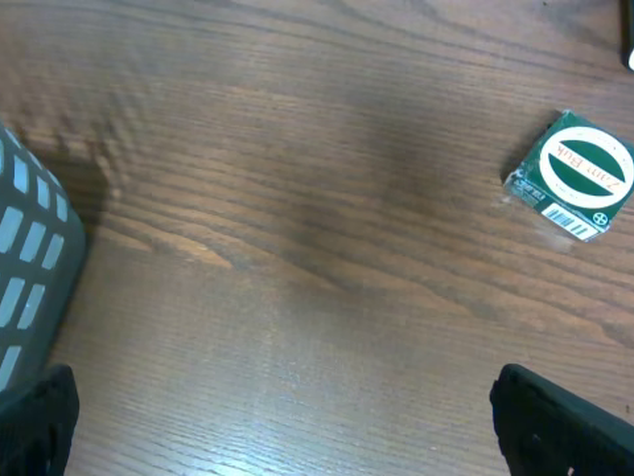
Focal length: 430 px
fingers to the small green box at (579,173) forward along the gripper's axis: 194 millimeters.
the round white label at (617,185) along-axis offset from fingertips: 186 millimeters.
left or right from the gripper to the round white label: Right.
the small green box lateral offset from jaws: 192 millimeters to the right.
